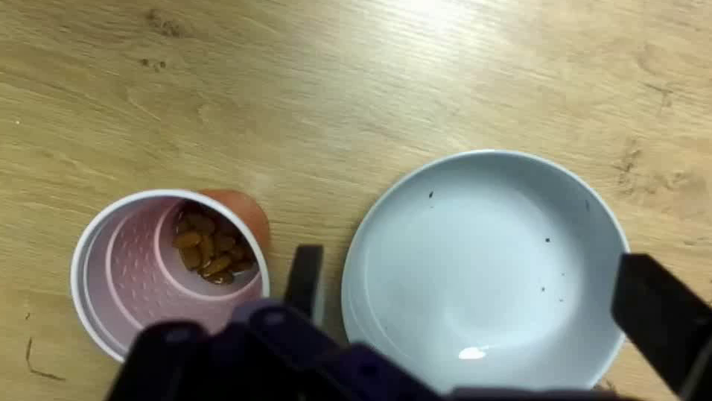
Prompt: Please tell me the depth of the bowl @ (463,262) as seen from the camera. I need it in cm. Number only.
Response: 38.8

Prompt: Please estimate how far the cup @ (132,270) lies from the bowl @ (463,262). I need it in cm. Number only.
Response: 21.8

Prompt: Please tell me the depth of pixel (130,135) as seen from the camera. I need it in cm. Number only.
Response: 37.7

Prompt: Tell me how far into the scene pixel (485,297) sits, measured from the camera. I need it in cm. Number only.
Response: 39.1

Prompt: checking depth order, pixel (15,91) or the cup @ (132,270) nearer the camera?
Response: cup @ (132,270)

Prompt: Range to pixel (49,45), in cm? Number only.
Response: 36.9

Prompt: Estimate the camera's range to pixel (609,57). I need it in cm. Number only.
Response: 37.5

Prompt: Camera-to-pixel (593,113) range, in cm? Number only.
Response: 38.0

